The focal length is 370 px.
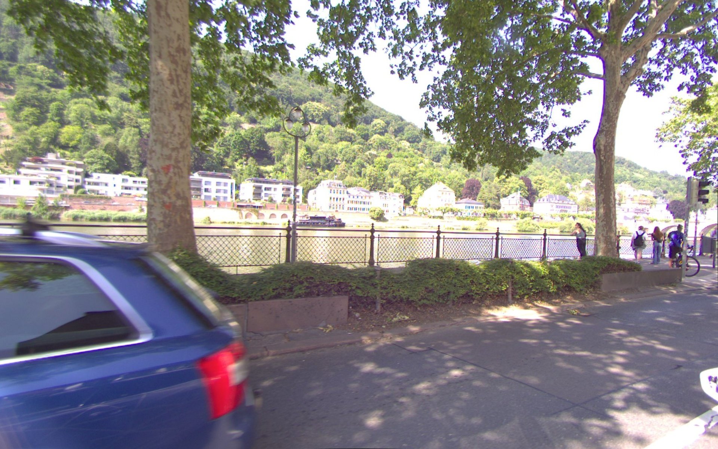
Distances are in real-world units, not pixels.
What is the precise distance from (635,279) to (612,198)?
2372 millimetres

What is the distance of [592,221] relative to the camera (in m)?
11.2

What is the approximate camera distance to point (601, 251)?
1102cm

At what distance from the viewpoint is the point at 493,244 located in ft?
43.4

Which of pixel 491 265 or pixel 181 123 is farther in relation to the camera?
pixel 491 265

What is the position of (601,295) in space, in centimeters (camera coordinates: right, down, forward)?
(559, 153, 859)

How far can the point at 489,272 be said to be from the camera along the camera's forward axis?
23.3ft

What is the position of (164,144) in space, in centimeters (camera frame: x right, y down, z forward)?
(-264, -107, 493)

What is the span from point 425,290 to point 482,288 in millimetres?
1441

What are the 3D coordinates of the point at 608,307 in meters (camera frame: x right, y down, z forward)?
(5.04, 1.58, 7.51)

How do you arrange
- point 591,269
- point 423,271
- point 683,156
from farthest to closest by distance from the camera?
point 683,156 → point 591,269 → point 423,271

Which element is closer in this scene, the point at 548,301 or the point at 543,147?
the point at 548,301

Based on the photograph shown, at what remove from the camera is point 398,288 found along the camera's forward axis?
6.03 m

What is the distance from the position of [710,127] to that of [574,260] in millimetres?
25528

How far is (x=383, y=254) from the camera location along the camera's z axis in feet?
35.5

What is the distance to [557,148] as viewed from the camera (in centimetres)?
1470

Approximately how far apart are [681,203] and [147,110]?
1587cm

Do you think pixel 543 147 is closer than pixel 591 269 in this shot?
No

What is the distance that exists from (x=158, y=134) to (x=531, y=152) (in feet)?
46.6

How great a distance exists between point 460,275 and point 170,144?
515 centimetres

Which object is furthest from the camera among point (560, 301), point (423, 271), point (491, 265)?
point (560, 301)

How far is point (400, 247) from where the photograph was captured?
1117cm

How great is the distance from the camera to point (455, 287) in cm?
670
